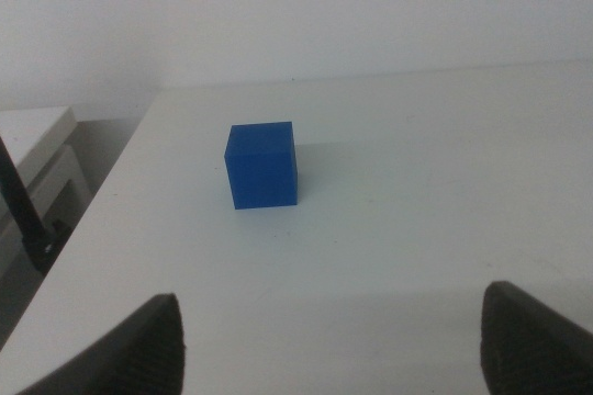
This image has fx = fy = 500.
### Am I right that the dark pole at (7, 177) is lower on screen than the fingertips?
No.

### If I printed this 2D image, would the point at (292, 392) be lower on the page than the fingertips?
Yes.

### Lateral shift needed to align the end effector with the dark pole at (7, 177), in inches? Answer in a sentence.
The horizontal offset in the image from the tool tip to the dark pole at (7, 177) is 9.8 inches to the left.

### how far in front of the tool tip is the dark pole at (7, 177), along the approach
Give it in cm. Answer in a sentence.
The forward distance from the fingertips along the gripper's pointing direction to the dark pole at (7, 177) is 27.4 centimetres.

